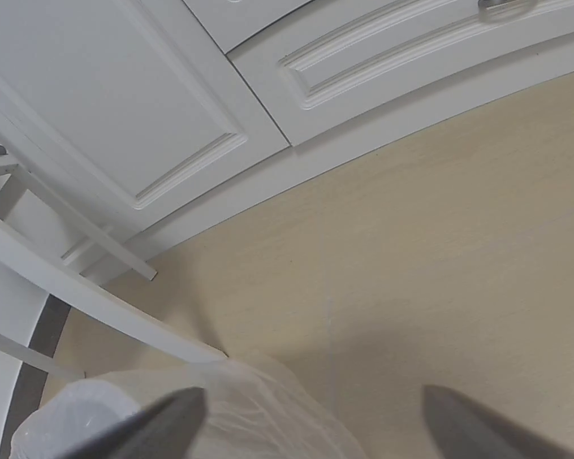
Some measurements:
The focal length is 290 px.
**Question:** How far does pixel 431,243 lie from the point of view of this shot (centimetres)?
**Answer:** 33.0 centimetres from the camera.

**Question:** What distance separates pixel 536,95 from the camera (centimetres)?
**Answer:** It's 36.0 centimetres away.

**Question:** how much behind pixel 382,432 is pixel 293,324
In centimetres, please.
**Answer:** Depth difference is 13.8 centimetres.

